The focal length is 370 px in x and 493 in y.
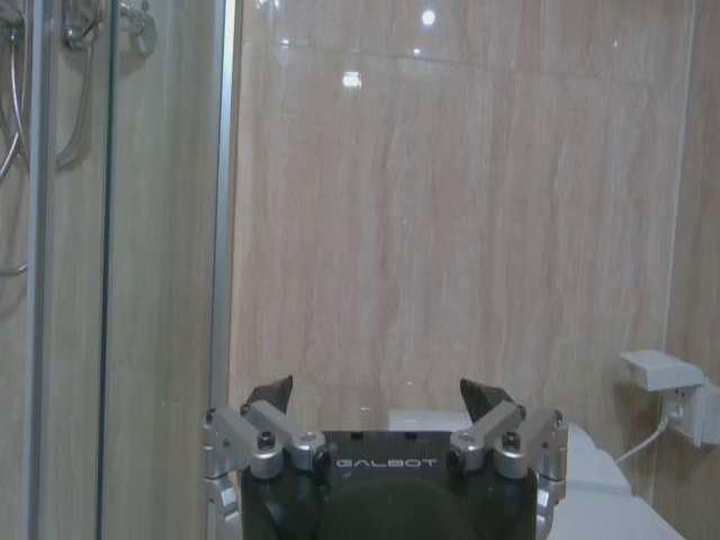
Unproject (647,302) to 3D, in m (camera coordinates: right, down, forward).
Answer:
(0.661, 0.045, 0.847)

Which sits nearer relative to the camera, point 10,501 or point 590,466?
point 590,466

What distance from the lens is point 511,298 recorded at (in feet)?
2.789

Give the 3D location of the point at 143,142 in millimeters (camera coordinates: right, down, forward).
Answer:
(-485, -220, 792)

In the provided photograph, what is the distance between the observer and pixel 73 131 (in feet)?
2.649

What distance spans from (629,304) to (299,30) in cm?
90.9

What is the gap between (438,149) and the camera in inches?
33.22

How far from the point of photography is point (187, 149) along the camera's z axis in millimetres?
793

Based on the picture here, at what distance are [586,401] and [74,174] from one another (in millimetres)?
1237

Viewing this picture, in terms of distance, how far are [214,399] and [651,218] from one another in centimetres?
105.1

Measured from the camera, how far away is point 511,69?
0.844m

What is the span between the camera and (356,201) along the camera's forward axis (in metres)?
0.847

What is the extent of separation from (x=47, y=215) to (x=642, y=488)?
4.701 ft

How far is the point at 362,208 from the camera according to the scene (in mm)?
846

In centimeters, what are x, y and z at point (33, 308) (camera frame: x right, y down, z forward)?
(-73.8, 5.4, 80.4)

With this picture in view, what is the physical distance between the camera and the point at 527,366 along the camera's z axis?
2.800 feet

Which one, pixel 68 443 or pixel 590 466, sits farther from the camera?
pixel 68 443

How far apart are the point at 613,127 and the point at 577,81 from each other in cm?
11.7

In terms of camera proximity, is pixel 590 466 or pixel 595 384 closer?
pixel 590 466

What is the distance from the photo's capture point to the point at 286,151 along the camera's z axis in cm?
84.9

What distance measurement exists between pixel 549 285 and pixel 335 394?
535 millimetres
